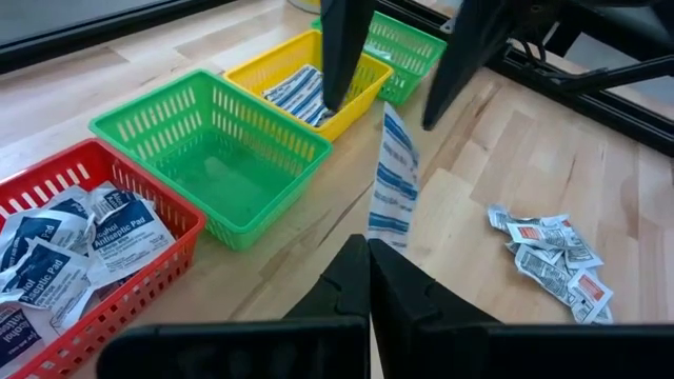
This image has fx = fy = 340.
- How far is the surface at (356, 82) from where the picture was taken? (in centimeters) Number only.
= 40.7
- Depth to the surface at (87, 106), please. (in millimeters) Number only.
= 334
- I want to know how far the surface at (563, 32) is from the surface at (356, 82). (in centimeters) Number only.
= 70.5
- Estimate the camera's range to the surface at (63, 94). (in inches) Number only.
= 13.3
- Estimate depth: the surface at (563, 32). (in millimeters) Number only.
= 812
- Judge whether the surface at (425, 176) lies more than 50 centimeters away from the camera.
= No.
